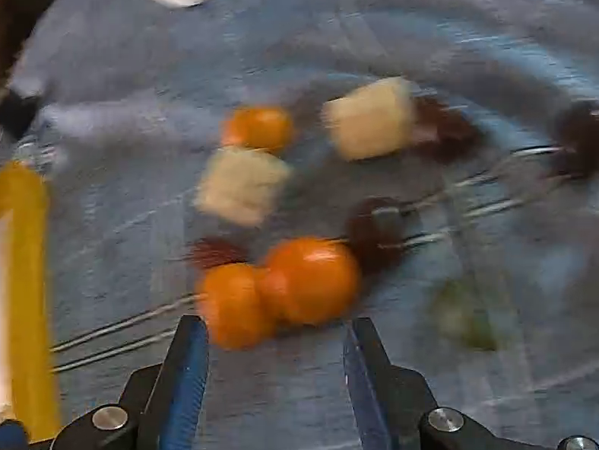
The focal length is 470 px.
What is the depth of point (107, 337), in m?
0.279
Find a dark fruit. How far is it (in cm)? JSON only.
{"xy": [378, 223], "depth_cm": 18.7}
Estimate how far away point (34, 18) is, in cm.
155.8
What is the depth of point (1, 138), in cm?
57.0
